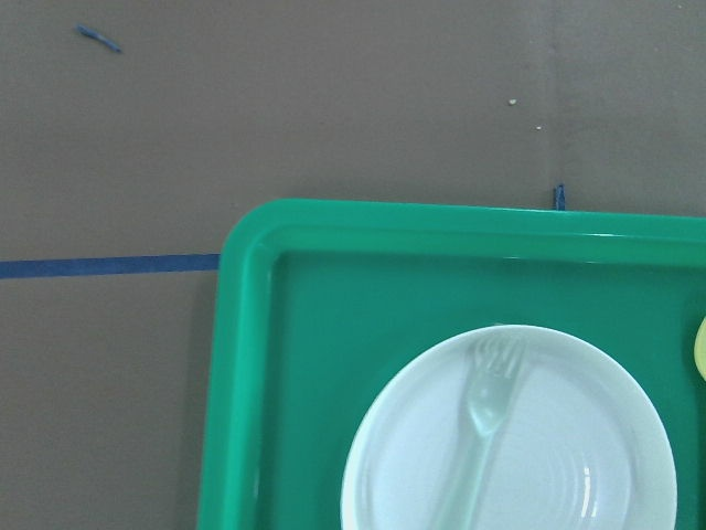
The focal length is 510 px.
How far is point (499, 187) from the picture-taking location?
313 mm

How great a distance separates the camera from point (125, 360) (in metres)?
0.288

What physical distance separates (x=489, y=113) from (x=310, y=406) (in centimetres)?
20.7

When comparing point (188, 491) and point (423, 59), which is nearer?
point (188, 491)

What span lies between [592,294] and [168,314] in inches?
9.89

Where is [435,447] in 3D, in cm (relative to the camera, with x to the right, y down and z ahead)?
(4.6, 10.2, 28.8)

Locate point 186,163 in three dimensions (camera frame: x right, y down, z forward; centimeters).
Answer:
(-9.7, -6.0, 29.9)

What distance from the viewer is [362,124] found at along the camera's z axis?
1.015 ft

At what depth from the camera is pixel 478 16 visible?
32.1cm

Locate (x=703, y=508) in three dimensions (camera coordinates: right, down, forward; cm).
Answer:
(20.6, 14.2, 29.8)

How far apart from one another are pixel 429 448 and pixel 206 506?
122mm

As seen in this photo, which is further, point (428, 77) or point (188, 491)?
point (428, 77)

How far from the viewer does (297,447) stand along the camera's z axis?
28.8 centimetres

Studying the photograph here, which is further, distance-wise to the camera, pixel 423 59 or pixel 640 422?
pixel 423 59

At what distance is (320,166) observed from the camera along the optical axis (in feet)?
1.002

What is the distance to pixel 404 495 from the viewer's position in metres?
0.282

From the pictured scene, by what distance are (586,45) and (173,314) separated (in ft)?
0.996

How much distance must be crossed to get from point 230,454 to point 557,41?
1.024ft

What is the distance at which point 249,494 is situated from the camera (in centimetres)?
27.8

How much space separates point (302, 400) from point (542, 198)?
7.41 inches

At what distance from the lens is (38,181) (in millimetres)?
292
